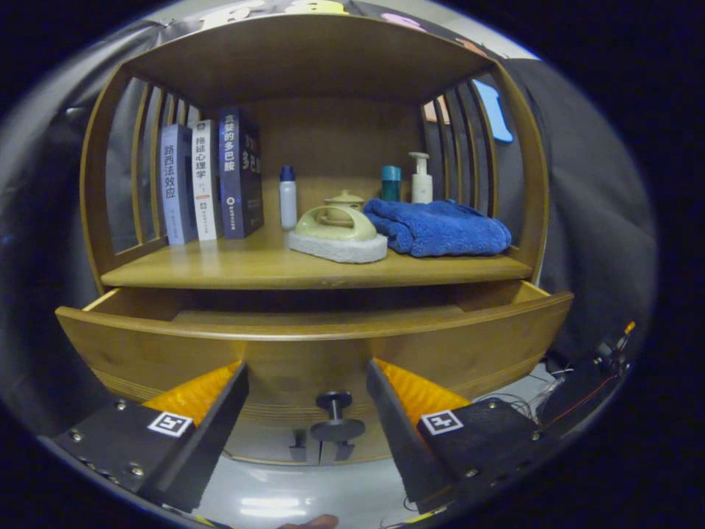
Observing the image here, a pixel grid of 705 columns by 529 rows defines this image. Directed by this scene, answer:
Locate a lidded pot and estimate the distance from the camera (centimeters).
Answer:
(344,200), 42.1 centimeters

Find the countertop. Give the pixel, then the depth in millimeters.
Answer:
(247, 268), 223 millimeters

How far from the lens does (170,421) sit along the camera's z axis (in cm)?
4.9

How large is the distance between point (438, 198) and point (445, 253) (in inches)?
10.62

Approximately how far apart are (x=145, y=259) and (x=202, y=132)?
0.26m

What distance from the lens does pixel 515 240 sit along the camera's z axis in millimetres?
307

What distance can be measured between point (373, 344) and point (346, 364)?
0.02 meters

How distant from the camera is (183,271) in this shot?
8.23 inches

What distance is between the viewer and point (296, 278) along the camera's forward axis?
0.680 feet

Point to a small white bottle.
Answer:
(288, 195)

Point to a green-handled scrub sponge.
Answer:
[338,235]

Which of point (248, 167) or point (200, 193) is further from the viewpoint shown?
point (248, 167)

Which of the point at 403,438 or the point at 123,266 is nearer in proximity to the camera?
the point at 403,438

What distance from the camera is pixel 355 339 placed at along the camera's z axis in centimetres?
13.6

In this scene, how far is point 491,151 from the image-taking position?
29.3cm

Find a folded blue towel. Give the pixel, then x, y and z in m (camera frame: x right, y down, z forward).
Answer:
(434, 227), at (0.095, -0.049, 0.263)

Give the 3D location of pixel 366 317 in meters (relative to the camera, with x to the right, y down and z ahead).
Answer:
(0.023, 0.091, 0.354)

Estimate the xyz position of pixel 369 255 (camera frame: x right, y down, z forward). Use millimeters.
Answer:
(18, -11, 246)

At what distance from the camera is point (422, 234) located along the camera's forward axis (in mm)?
259

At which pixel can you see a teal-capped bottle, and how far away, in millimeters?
[391, 183], 448 millimeters

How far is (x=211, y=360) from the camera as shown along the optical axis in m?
0.12

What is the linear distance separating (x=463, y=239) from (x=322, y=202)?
0.35 metres
